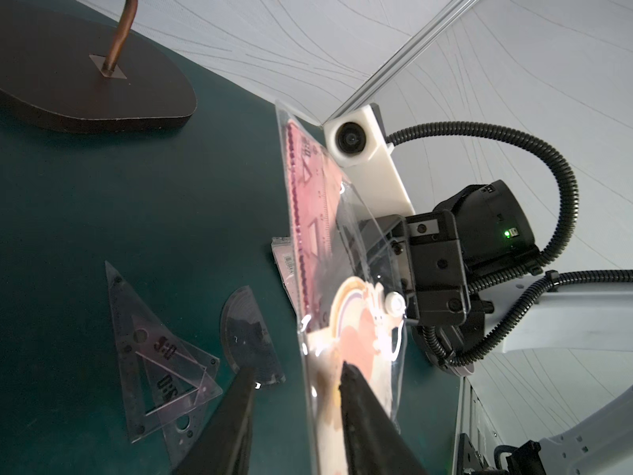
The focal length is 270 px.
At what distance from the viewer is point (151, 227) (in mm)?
231

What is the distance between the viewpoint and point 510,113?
587 millimetres

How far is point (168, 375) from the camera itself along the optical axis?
190 millimetres

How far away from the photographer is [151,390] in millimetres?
178

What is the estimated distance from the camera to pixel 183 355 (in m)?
0.20

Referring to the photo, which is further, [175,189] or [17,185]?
[175,189]

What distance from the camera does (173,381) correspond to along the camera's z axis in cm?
19.1

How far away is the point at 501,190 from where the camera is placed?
0.22m

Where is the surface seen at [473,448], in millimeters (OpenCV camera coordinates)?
(291, 368, 523)

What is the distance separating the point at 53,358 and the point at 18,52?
0.22 meters

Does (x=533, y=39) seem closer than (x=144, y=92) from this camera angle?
No

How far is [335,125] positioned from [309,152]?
0.238 feet

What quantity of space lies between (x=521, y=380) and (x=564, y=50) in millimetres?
645

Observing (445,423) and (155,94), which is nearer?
(155,94)

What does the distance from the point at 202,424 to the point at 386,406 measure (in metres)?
0.15

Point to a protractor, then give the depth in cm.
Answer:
(249, 337), 26.0 cm

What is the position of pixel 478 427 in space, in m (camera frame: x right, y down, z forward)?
(0.350, 0.385, 0.609)

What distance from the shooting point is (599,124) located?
522mm
